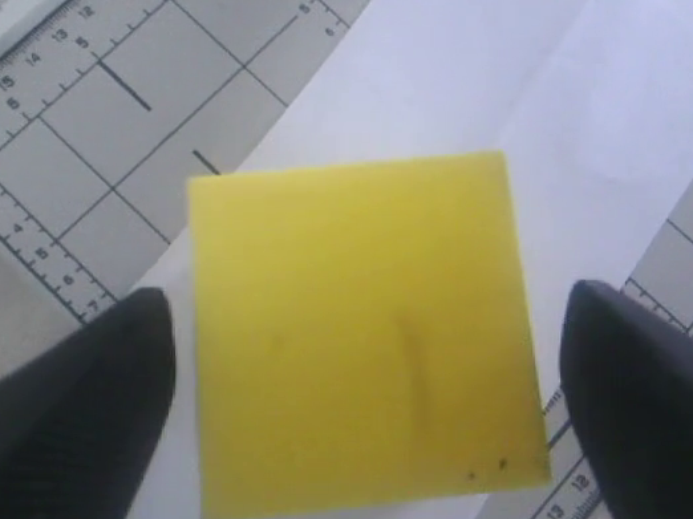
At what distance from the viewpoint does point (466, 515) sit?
0.561ft

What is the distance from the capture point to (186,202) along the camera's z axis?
0.182 meters

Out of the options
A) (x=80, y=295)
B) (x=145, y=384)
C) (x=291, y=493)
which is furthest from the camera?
(x=80, y=295)

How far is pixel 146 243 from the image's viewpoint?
0.180 metres

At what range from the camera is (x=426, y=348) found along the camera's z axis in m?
0.115

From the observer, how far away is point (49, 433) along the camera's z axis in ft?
0.255

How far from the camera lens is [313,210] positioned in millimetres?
119

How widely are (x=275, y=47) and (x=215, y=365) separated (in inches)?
4.35

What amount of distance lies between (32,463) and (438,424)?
0.208ft

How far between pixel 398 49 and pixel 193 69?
0.198 ft

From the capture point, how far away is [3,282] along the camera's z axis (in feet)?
0.593

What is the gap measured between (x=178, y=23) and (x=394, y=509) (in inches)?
5.80

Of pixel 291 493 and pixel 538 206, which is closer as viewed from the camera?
pixel 291 493

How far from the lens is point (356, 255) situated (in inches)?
4.64

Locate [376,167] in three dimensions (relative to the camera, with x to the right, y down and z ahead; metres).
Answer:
(0.006, -0.017, 0.121)

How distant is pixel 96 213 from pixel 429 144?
9.4 centimetres

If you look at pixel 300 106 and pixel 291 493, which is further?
pixel 300 106

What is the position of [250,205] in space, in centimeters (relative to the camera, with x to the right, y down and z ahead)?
(-1.8, -1.0, 12.0)

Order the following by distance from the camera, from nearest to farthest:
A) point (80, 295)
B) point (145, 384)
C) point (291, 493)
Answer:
1. point (145, 384)
2. point (291, 493)
3. point (80, 295)

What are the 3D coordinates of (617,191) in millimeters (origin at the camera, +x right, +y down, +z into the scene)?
(77, -19, 182)

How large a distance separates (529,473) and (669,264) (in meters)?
0.097

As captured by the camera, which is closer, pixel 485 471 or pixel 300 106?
pixel 485 471

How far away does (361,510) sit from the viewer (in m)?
0.171
